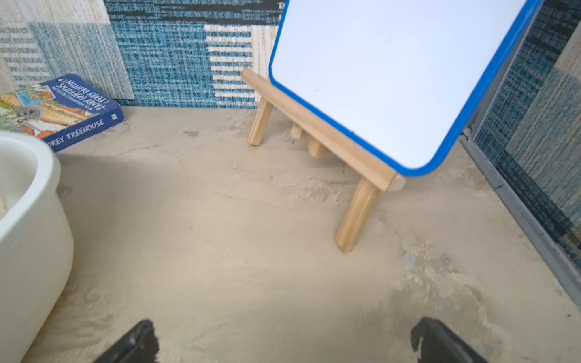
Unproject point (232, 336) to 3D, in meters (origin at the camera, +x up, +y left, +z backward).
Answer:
(-0.104, 0.042, -0.195)

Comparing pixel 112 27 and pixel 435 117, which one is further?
pixel 112 27

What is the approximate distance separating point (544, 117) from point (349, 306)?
0.330m

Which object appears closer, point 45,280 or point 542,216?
point 45,280

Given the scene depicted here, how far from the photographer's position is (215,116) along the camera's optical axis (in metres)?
0.417

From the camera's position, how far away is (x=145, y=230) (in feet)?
0.861

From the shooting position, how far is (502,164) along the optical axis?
39.6cm

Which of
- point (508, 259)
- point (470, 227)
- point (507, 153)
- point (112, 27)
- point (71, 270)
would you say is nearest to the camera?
point (71, 270)

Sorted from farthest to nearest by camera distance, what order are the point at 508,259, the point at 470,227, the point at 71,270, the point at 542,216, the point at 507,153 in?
the point at 507,153, the point at 542,216, the point at 470,227, the point at 508,259, the point at 71,270

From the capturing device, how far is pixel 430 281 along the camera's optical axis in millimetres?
228

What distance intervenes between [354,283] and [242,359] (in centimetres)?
10.0

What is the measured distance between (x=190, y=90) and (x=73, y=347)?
37.4cm

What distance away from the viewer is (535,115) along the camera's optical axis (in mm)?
343

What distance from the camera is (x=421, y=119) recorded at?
184 mm

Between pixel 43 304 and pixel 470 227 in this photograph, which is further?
pixel 470 227

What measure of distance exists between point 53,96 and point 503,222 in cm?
59.2

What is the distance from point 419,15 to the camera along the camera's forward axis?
18.7 cm

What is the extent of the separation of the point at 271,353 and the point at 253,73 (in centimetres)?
25.6

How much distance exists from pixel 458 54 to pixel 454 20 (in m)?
0.021

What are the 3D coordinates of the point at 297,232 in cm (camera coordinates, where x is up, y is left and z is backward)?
(-4.6, -0.7, -26.2)

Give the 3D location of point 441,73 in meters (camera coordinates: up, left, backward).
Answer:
(0.065, -0.097, -0.175)

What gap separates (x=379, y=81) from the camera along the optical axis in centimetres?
20.9

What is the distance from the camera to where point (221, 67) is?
1.445ft
